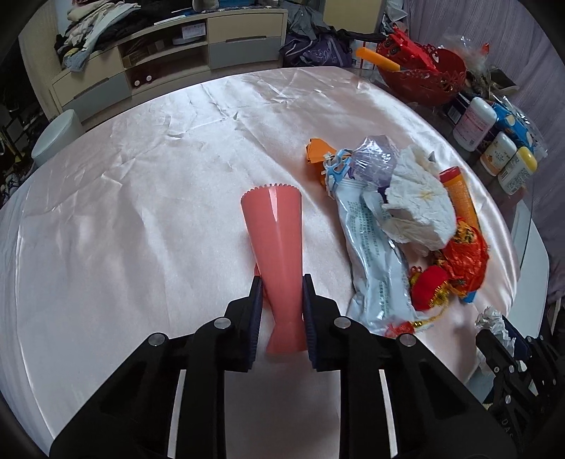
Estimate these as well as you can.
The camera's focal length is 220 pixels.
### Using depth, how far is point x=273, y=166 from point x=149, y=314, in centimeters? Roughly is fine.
17

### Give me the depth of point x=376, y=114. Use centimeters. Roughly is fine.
27

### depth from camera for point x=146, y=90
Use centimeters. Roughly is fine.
91

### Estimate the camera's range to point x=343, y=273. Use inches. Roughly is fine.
6

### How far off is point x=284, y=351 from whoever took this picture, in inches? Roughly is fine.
4

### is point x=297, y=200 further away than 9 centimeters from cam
yes

